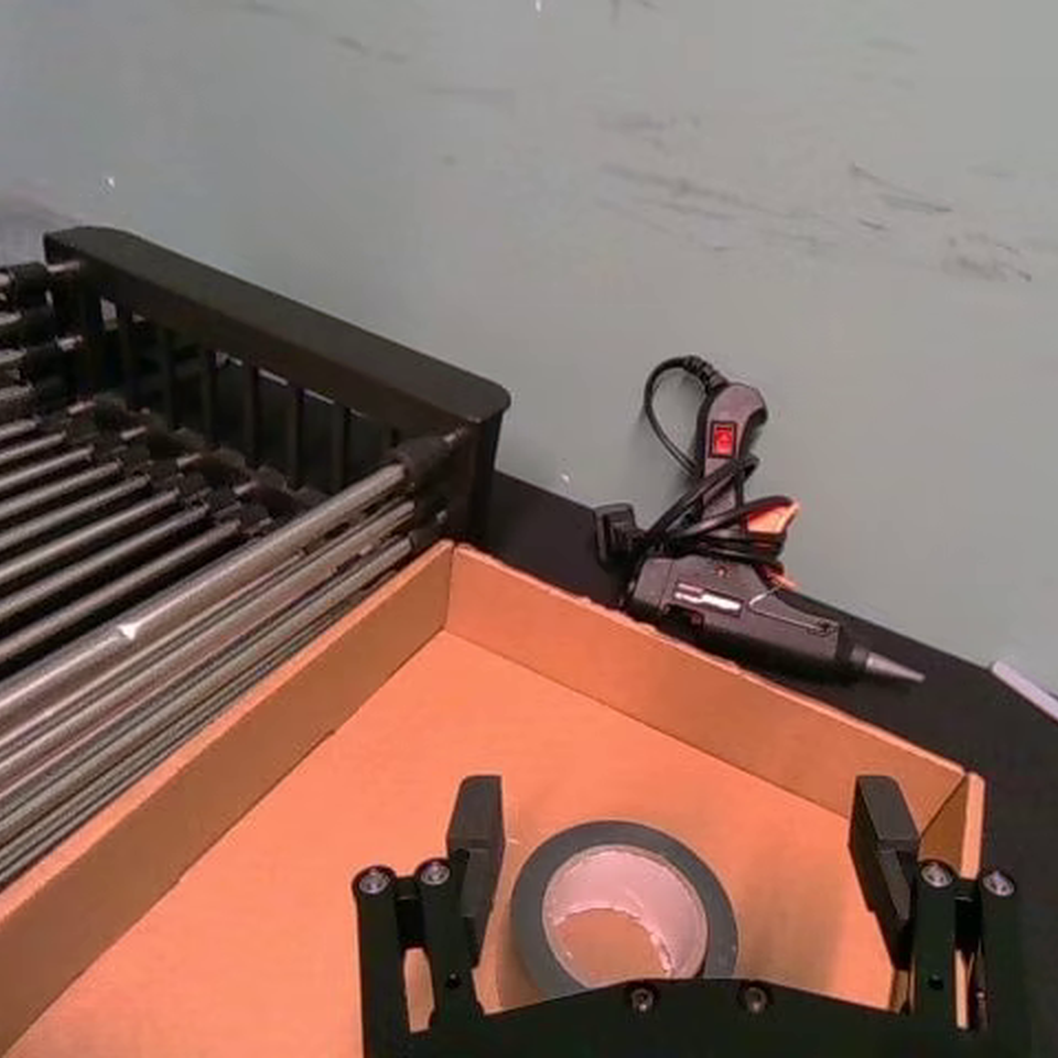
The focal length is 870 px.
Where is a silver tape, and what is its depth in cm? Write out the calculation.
Position in the image: (622, 900)
Opposite edges: (513, 917), (723, 891)
Size in pixels = √((723 − 513)² + (917 − 891)²) = 212 px
Physical size ≈ 5.5 cm
Distance = focal length × physical size ÷ size in pixels = 870 × 5.5 ÷ 212 = 22.6 cm
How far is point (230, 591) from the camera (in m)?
0.223
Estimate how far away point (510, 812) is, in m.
0.270
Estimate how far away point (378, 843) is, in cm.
25.2
